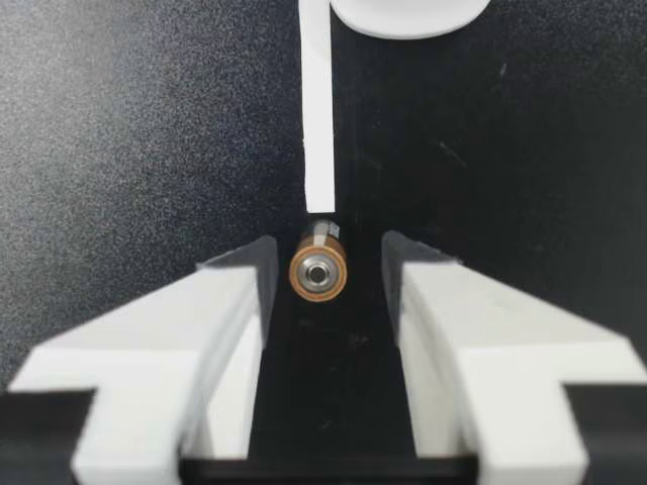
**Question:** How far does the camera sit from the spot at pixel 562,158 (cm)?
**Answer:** 19.4

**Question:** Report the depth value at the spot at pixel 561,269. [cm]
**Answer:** 20.1

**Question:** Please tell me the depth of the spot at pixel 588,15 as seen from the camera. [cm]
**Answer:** 18.7

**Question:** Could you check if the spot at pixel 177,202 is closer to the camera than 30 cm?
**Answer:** Yes.

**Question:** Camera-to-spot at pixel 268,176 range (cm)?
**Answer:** 19.7

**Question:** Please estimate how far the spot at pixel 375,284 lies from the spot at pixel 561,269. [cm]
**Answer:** 5.8

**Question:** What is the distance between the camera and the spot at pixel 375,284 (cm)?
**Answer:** 20.2

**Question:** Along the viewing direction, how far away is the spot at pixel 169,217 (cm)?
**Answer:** 20.0

